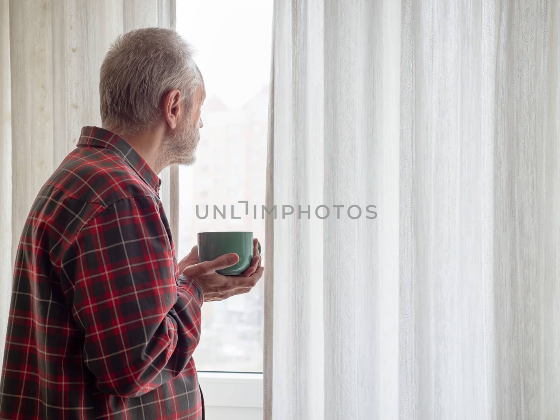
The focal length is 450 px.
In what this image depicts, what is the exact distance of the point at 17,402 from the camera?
0.67 metres

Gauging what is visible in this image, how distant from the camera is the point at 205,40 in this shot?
1.44 m

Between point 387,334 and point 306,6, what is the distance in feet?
3.03

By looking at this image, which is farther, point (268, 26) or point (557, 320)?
point (268, 26)

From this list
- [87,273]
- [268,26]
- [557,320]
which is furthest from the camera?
[268,26]

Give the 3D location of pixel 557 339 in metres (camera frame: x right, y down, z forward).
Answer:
(0.73, 0.34, 1.19)

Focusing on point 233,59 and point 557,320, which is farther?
point 233,59

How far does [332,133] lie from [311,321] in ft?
1.69

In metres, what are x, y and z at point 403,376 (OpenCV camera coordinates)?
(0.33, 0.45, 1.22)

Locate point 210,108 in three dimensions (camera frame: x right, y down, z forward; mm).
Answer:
(-221, -326, 1461)

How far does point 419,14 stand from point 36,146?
1.15 meters

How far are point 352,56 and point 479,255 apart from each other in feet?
2.08

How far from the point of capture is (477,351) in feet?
3.94

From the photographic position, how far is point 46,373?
0.63 metres

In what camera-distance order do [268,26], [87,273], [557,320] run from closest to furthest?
[87,273] < [557,320] < [268,26]

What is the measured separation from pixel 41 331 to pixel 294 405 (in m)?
0.79

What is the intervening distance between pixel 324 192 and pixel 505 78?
0.57m

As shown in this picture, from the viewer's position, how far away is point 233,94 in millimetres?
1452

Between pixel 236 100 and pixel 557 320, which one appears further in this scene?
pixel 236 100

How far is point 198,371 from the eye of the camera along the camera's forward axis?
148cm

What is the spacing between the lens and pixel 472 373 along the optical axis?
3.94 ft

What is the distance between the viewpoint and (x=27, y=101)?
1.34m

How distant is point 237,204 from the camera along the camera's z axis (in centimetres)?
143
